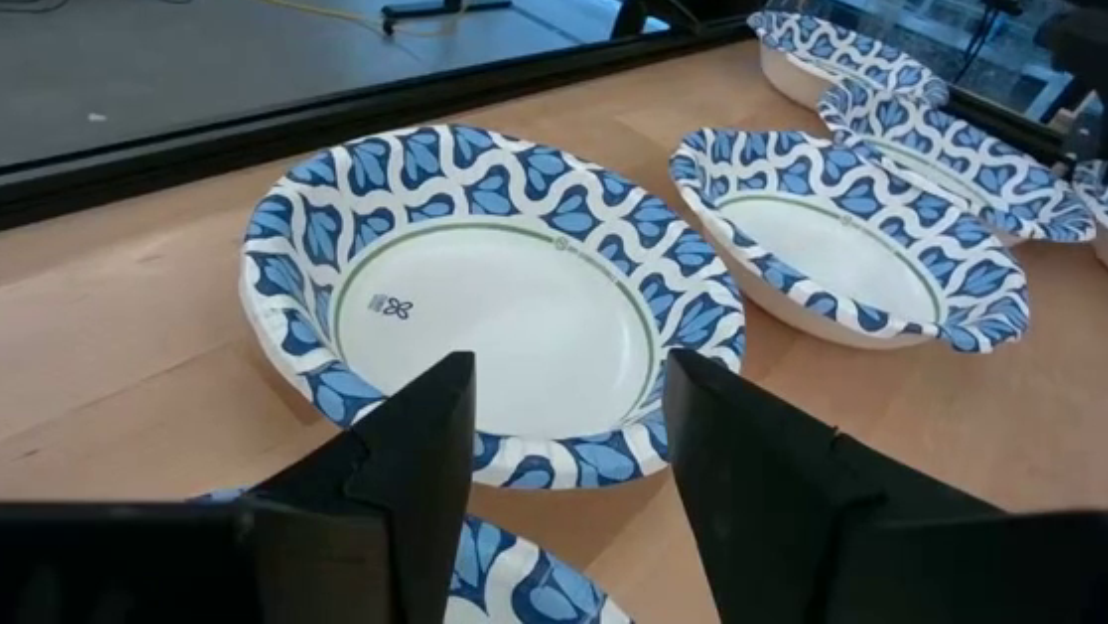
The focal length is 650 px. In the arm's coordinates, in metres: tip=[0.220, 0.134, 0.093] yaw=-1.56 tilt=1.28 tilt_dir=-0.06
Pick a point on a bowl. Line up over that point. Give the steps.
Bowl: pixel (443, 239)
Where the gripper would land: (476, 603)
Gap right in the picture ≈ -0.021 m
Gap up in the picture ≈ 0.171 m
Picture right, in the arm's axes = (cos(yaw), sin(yaw)) = (cos(-1.56), sin(-1.56)) = (0.011, -1.000)
Picture up, in the arm's axes = (-sin(yaw), cos(yaw)) = (1.000, 0.011)
Move = gap right * picture right + gap up * picture up = -0.021 * (0.011, -1.000) + 0.171 * (1.000, 0.011) = (0.171, 0.023) m
Target = tip + move = (0.220, 0.134) + (0.171, 0.023) = (0.391, 0.157) m
Distance to move = sqrt(0.171^2 + 0.023^2) = 0.173 m
Lined up to begin with (within 0.02 m)? 0.173 >= 0.02, so no
